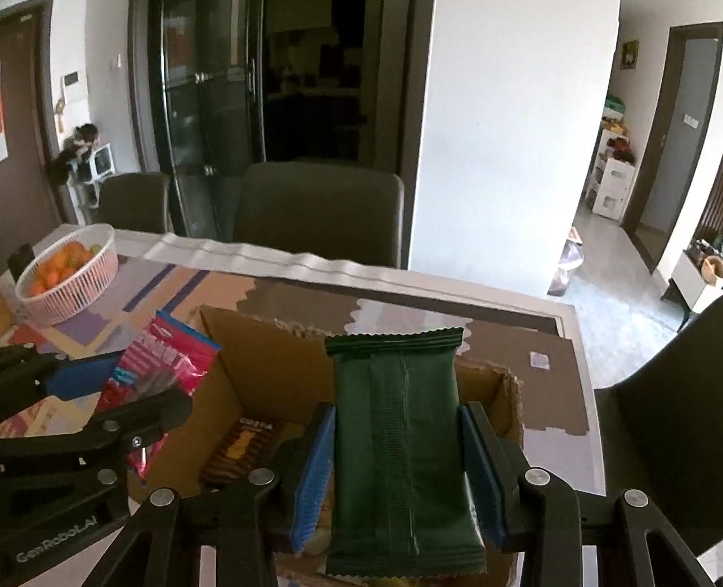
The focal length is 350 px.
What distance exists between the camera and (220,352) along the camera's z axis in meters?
0.269

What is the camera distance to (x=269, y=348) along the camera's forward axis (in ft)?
0.801

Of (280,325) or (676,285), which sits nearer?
(280,325)

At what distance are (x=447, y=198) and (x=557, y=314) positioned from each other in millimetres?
823

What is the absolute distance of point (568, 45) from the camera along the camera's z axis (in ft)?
2.393

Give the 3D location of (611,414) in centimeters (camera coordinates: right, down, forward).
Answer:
(50.4, 24.0, 53.8)

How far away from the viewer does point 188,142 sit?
1.561 m

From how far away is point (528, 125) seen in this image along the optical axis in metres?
0.944

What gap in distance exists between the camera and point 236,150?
1500 millimetres

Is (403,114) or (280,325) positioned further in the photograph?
(403,114)

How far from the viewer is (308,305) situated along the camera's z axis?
48.2 centimetres

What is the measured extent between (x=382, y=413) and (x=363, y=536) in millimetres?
40

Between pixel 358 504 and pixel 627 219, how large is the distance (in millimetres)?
3546

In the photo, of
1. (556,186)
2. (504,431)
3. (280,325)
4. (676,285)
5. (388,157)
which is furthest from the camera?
(676,285)

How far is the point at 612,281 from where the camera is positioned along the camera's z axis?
72.22 inches

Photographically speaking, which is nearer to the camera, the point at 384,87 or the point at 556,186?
the point at 556,186

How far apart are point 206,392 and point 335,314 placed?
9.25 inches

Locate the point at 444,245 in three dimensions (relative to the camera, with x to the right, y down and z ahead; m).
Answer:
(0.321, -0.190, 1.316)

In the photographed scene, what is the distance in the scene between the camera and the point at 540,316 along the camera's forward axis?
1.516 feet

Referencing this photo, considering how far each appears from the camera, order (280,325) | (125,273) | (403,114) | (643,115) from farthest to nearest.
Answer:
(643,115) > (403,114) > (125,273) > (280,325)

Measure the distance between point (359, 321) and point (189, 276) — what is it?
1.031 ft

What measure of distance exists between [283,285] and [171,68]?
165.2 cm

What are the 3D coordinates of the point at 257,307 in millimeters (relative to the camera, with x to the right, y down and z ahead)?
(-148, 19, 477)
